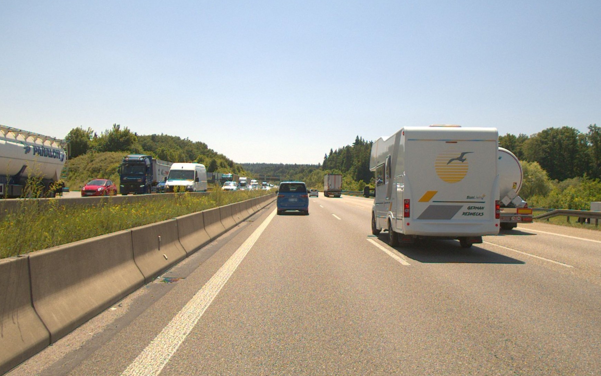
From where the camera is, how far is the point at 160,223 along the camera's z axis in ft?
35.7

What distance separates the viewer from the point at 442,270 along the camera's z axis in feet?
34.5

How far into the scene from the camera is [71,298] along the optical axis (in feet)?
20.5

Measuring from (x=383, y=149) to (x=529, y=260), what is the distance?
19.7 feet

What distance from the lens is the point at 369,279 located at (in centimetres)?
936

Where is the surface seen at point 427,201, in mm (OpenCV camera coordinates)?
(2732, 275, 12007)

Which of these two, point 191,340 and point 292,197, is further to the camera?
point 292,197

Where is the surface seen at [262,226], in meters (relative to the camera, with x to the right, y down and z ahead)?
(-1.48, 1.42, 21.62)

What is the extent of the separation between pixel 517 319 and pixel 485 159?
606 cm

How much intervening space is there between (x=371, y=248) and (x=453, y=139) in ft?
11.5

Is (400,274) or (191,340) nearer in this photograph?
(191,340)

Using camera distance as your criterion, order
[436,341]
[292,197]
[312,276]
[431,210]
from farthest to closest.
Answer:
1. [292,197]
2. [431,210]
3. [312,276]
4. [436,341]

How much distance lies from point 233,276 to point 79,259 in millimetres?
3333

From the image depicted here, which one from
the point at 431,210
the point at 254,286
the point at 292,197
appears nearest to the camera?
the point at 254,286

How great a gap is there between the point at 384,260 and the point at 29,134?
24653 millimetres

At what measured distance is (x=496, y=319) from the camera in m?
6.51

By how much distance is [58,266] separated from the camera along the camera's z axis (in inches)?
241

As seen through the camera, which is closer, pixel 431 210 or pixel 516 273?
pixel 516 273

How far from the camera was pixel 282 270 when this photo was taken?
10240mm

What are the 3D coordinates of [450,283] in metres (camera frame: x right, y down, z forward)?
(2.44, 1.48, 9.09)

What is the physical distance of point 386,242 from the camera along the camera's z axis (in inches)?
619

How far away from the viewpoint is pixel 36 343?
5.13 m

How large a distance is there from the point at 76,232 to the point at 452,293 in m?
5.41
